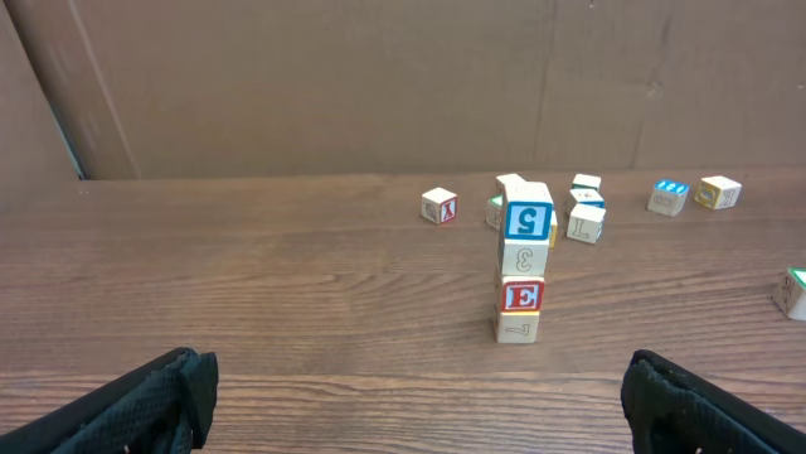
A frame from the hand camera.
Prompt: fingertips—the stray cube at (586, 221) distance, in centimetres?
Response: 38.6 centimetres

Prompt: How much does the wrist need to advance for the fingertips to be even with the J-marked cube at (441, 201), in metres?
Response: 0.364 metres

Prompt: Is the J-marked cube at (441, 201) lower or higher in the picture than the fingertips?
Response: Higher

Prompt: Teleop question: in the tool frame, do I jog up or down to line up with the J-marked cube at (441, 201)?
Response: Down

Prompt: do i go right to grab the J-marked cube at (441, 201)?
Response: Yes

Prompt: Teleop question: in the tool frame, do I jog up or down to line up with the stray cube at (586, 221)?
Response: Down

